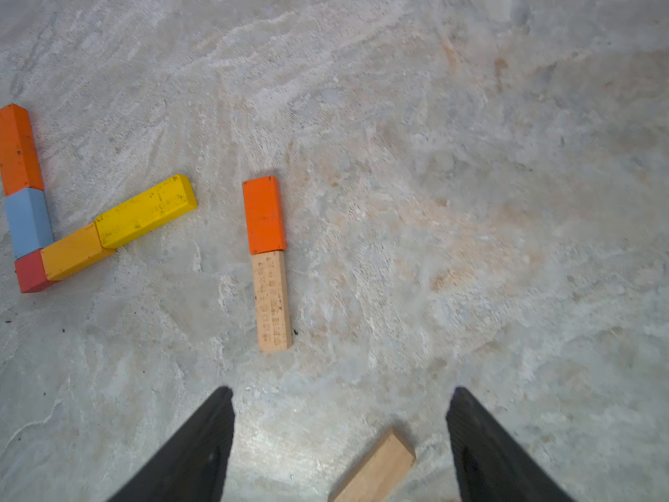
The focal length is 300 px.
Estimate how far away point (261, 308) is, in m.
0.251
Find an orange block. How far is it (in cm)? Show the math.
Location: (11, 122)
Opposite edges: (6, 106), (23, 187)
Span in pixels = sqrt((23 - 6)**2 + (187 - 106)**2) = 83 px
Actual span ~ 8.6 cm
Distance = focal length * actual span / span in pixels = 300 * 8.6 / 83 = 31.1 cm
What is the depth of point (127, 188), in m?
0.296
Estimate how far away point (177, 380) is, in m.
0.267
